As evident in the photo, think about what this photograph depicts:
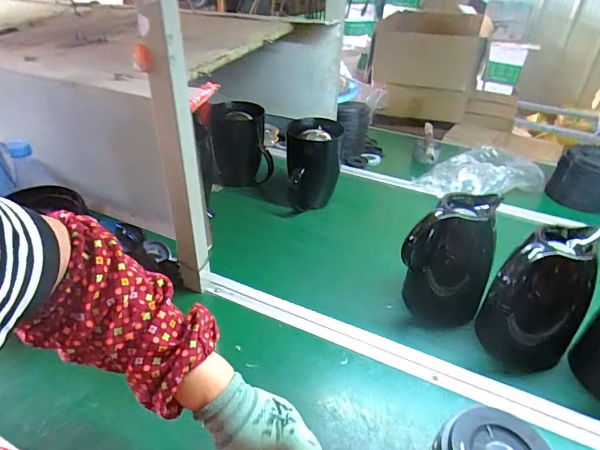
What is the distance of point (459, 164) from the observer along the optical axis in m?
1.139

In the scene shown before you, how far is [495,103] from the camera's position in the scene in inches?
83.82

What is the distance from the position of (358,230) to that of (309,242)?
10.8 cm

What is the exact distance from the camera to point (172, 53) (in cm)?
49.3

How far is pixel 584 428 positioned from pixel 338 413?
324 mm

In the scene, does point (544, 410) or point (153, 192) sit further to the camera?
point (153, 192)

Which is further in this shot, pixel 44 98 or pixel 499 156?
pixel 499 156

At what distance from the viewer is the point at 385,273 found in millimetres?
764

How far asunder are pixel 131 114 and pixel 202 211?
0.179 m

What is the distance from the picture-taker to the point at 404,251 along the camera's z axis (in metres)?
0.636

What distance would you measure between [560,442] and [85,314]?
0.584 meters

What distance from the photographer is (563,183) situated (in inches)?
41.12

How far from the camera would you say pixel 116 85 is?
1.996ft

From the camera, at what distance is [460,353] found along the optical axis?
2.155 ft

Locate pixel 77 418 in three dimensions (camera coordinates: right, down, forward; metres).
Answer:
(-0.285, 0.249, 0.521)

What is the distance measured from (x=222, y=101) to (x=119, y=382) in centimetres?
72.1

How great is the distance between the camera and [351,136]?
1131 millimetres

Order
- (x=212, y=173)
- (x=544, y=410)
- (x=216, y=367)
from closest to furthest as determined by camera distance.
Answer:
1. (x=216, y=367)
2. (x=544, y=410)
3. (x=212, y=173)

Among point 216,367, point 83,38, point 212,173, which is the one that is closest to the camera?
point 216,367

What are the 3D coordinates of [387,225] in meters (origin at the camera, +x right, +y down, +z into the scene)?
(0.187, 0.002, 0.867)

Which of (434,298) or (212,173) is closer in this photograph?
(434,298)

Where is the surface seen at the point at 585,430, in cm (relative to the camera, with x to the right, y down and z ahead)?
(37.4, 26.9, 53.3)

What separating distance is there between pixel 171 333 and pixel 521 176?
0.960 metres
